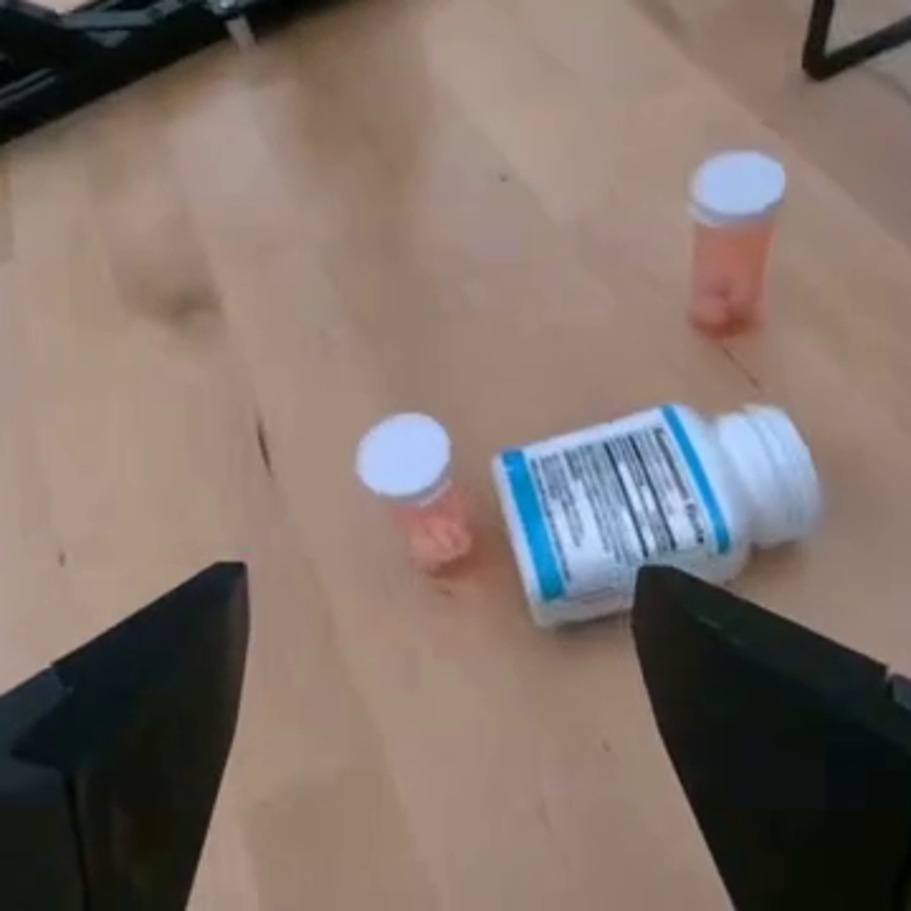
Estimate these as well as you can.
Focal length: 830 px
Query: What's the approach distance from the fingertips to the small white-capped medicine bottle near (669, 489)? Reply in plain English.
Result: The forward offset of the small white-capped medicine bottle near (669, 489) from the gripper's fingertips along the approach axis is 11.2 cm.
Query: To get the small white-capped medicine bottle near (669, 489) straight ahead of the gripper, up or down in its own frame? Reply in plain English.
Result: In the tool frame, pointing straight at the small white-capped medicine bottle near (669, 489) requires the gripper to move down.
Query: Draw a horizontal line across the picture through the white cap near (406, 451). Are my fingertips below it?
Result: Yes.
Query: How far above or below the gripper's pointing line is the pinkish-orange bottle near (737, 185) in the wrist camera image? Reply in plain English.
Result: In the end effector's frame, the pinkish-orange bottle near (737, 185)'s up/down displacement from the approach line is 4.5 cm up.
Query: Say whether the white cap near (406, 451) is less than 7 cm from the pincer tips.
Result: No.
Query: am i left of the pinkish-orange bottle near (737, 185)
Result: Yes.
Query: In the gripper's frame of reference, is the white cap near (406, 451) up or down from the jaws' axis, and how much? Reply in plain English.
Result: In the end effector's frame, the vertical correction needed to align with the white cap near (406, 451) is 2.3 cm down.
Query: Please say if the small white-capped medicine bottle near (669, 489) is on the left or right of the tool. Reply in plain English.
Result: To line up with the small white-capped medicine bottle near (669, 489), the gripper must shift right.
